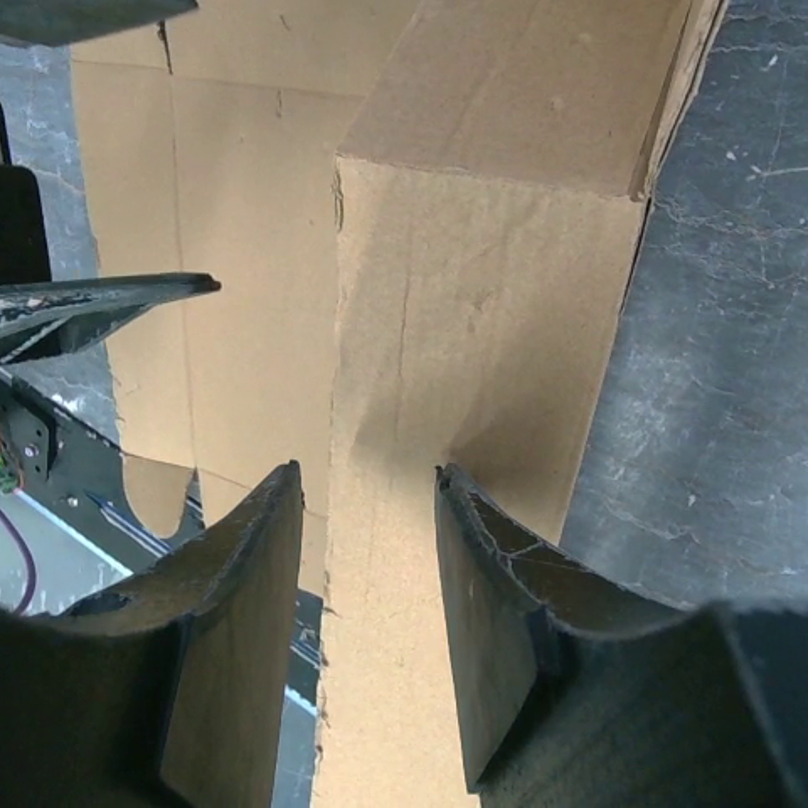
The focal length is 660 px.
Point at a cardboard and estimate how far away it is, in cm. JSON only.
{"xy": [500, 155], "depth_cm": 12.0}
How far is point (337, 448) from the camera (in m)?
0.16
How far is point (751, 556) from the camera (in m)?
0.31
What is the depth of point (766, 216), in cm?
25.3
